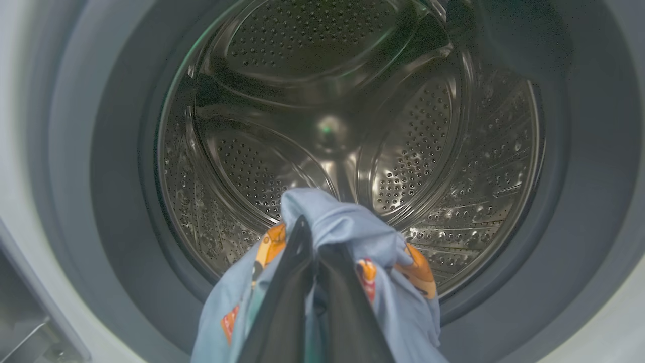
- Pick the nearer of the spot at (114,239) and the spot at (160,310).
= spot at (114,239)
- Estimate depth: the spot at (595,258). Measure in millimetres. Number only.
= 137
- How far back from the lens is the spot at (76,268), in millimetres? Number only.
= 105
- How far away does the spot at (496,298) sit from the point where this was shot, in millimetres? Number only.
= 210
